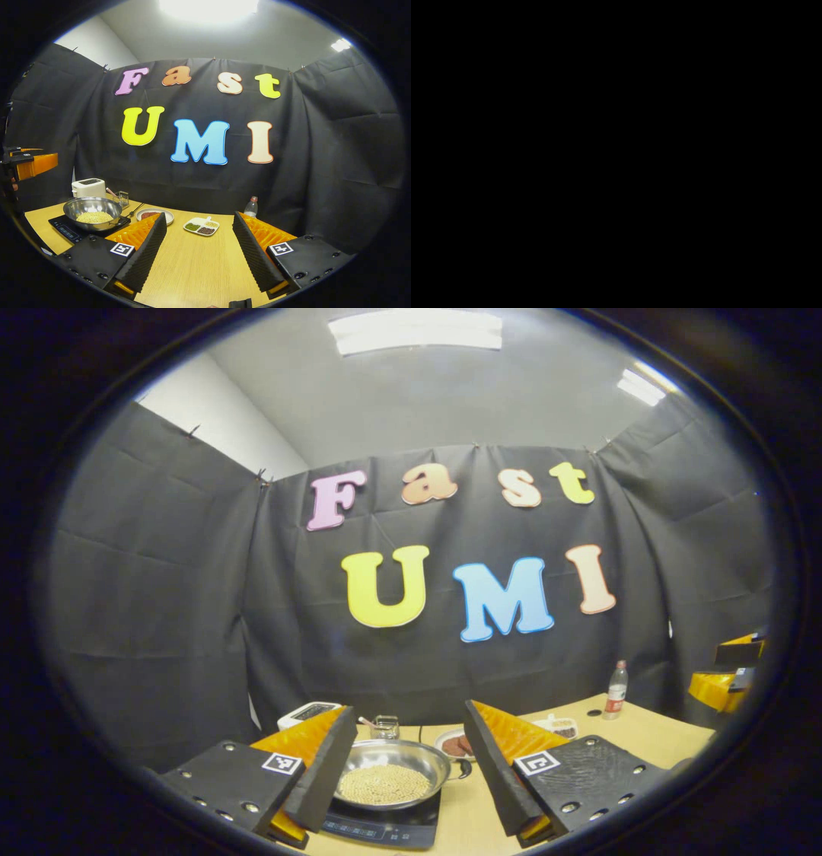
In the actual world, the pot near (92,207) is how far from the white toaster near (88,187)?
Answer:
Roughly 5.6 inches in a straight line.
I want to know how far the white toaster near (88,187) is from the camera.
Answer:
The white toaster near (88,187) sits about 20.9 inches away.
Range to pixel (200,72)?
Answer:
The depth is 36.1 inches.
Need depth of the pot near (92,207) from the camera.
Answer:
The depth is 18.2 inches.
